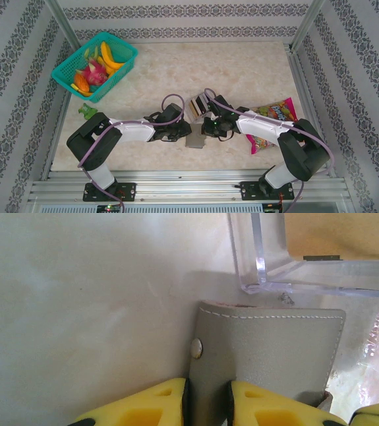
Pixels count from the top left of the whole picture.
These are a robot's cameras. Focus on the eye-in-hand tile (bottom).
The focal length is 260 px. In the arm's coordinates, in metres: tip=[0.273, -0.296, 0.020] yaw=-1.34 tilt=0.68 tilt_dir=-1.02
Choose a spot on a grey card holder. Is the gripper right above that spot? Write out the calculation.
Grey card holder: pixel (277, 352)
Going straight down, the gripper lands at: (208, 393)
Offset right in the picture ≈ 0.022 m
Offset up in the picture ≈ 0.014 m
Picture right, in the arm's axes = (cos(yaw), sin(yaw)) = (cos(-1.34), sin(-1.34)) = (0.229, -0.973)
Picture up, in the arm's axes = (-sin(yaw), cos(yaw)) = (0.973, 0.229)
Move = offset right * picture right + offset up * picture up = 0.022 * (0.229, -0.973) + 0.014 * (0.973, 0.229) = (0.019, -0.018) m
New position = tip + move = (0.273, -0.296) + (0.019, -0.018) = (0.292, -0.314) m
Length of the move = sqrt(0.019^2 + (-0.018)^2) = 0.026 m
Lined up (within 0.02 m)? 0.026 >= 0.02, so no
